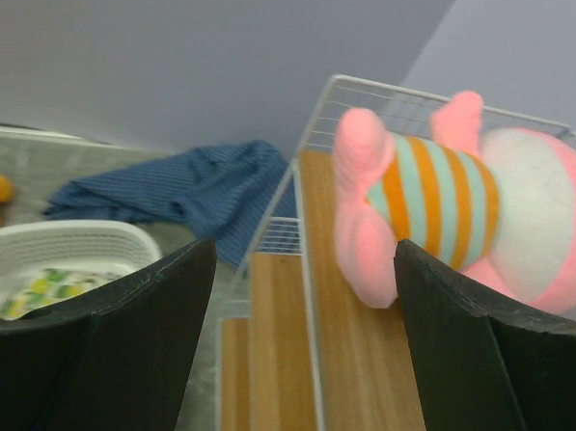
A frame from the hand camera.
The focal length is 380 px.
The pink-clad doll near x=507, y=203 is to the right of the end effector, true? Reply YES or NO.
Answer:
YES
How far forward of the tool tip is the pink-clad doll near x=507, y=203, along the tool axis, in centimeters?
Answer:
approx. 4.6 cm
